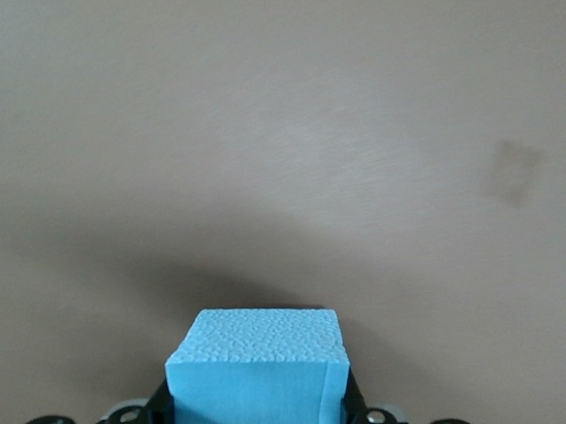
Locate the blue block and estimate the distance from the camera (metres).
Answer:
(256, 372), 0.125 metres

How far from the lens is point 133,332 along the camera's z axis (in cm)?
17.9

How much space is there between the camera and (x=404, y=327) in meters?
0.179

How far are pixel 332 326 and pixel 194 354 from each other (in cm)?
5.3

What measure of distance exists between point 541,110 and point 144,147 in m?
0.174

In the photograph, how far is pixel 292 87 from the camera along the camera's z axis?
0.571ft

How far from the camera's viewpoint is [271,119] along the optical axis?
0.573ft

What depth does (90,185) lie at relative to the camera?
17.6cm

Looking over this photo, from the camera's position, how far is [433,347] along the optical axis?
18.0 cm

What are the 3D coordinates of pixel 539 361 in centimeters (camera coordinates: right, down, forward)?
(11.9, 7.0, 18.0)

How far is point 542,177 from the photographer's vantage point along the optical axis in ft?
0.576

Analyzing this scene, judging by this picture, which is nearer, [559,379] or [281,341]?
[281,341]

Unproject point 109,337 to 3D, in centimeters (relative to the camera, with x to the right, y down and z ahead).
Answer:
(-7.8, 5.7, 17.9)

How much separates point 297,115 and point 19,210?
13.0 cm

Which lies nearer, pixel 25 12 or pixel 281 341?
pixel 281 341

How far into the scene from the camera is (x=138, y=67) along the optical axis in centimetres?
17.4

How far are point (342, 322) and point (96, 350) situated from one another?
113 mm
